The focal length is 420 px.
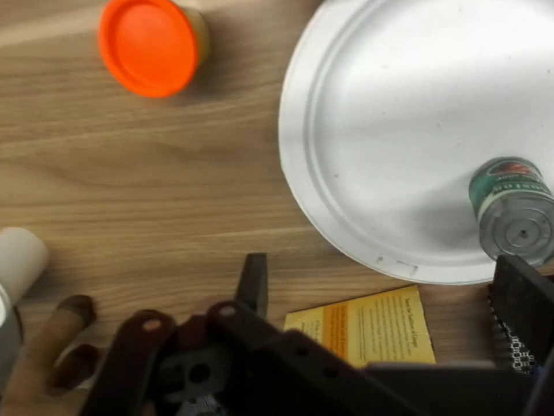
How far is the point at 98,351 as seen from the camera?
0.416 metres

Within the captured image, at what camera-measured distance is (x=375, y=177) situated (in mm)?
290

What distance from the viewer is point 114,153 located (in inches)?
12.49

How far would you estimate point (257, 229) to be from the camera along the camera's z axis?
0.326 metres

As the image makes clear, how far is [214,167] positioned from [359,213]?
0.109 m

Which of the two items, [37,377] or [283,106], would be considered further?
[37,377]

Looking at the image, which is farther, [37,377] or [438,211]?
[37,377]

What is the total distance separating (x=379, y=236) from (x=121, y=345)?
0.756 ft

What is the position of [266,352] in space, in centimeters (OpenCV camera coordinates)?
(-0.2, 3.1, 9.1)

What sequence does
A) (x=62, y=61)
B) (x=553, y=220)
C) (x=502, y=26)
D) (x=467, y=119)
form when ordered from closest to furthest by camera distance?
(x=553, y=220), (x=502, y=26), (x=467, y=119), (x=62, y=61)

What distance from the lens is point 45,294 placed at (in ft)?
1.295

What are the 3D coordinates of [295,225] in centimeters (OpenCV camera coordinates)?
(1.4, 1.3, 32.0)

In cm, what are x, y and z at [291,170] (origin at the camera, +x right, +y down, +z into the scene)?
(1.0, -2.5, 28.0)

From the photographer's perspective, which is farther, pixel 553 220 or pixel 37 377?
pixel 37 377

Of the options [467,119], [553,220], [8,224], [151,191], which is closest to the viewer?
[553,220]

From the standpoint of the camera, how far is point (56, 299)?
15.54 inches

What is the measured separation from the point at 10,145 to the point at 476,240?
34.9 centimetres

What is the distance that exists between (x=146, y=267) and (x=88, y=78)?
154 millimetres

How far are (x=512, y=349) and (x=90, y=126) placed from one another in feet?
1.057

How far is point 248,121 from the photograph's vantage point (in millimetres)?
289

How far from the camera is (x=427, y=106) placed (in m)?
0.263

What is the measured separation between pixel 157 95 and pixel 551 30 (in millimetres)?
224

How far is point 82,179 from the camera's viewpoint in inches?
13.06
